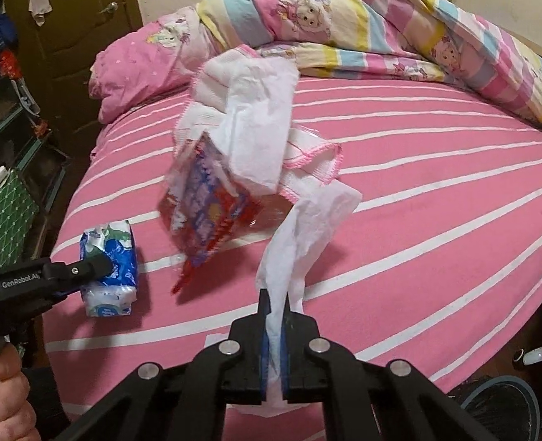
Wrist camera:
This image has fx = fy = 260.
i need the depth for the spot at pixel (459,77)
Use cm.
53.1
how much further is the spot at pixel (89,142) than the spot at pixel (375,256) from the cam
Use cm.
129.3
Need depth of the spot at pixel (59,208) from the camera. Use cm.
114.2
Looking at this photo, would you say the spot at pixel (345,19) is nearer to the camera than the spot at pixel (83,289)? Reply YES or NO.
NO
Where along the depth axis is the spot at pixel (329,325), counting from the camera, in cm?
18.6
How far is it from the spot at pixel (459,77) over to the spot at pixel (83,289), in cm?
94.5
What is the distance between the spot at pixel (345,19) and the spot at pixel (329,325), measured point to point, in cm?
63.6
